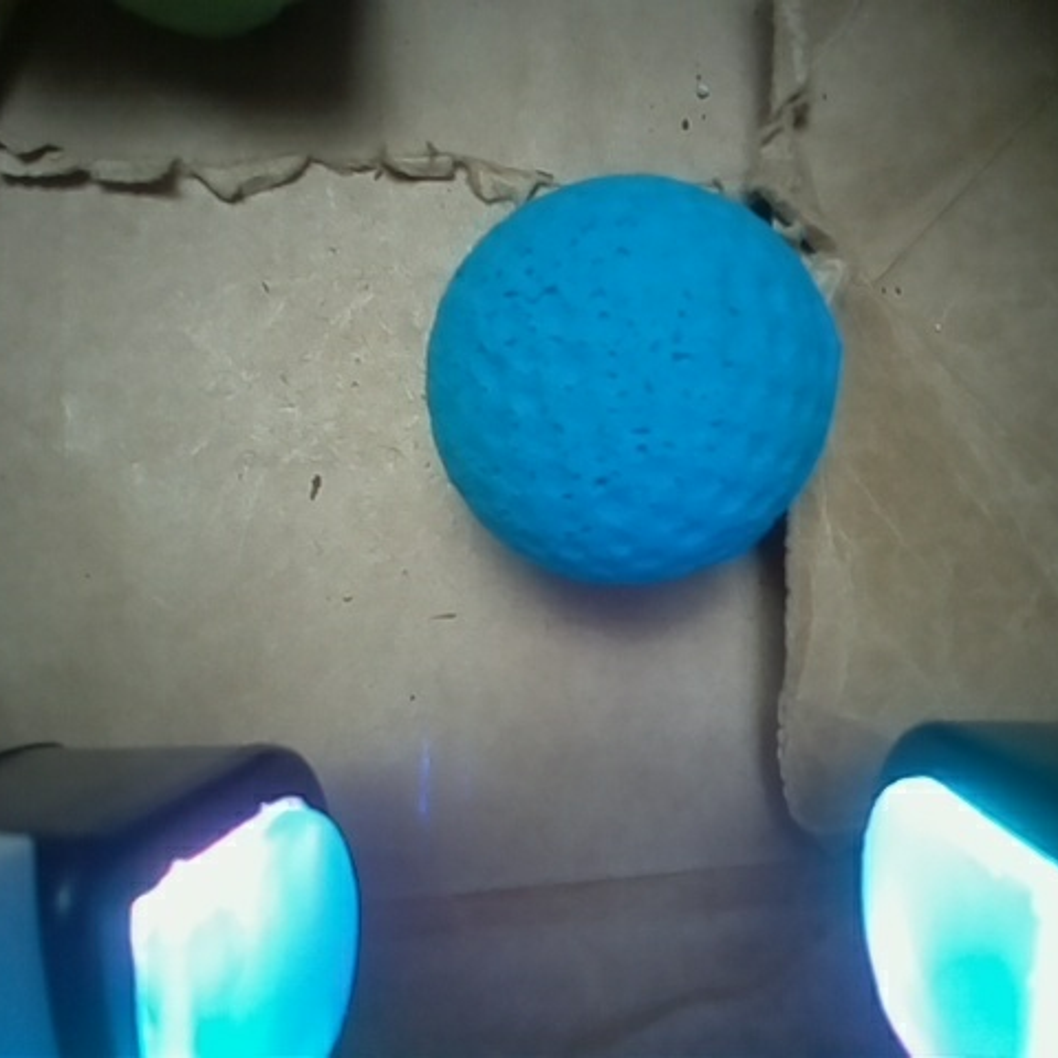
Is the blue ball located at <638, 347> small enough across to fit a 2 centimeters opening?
No.
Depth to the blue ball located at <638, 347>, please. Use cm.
5.6
